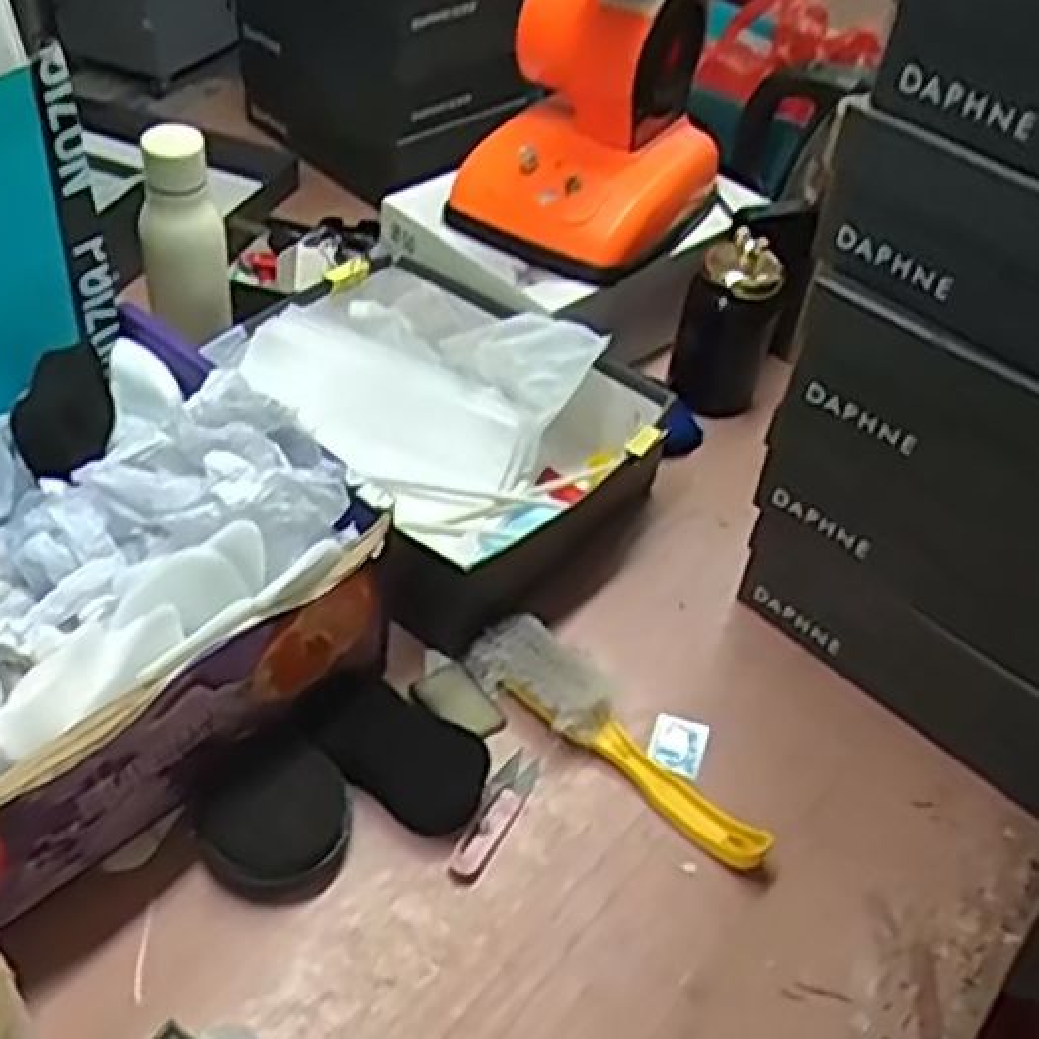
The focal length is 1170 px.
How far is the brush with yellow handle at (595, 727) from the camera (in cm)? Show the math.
Edges: (483, 633), (771, 851)
Actual size ~ 23.7 cm
Apparent size = sqrt((771 - 483)**2 + (851 - 633)**2) = 361 px
Distance from the camera = focal length * actual size / apparent size = 1170 * 23.7 / 361 = 76.8 cm
